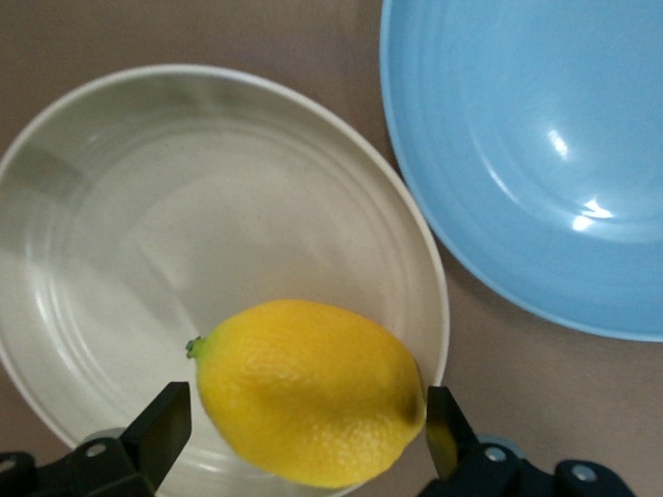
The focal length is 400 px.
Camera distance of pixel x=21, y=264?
Estimated at 17.3 cm.
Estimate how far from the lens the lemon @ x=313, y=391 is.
It's roughly 13.2 cm from the lens.
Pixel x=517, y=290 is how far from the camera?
14.5 cm, roughly.
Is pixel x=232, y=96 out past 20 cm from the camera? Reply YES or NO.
NO
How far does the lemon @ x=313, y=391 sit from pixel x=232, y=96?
They're about 10.7 cm apart.
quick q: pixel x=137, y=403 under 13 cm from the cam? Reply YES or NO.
NO
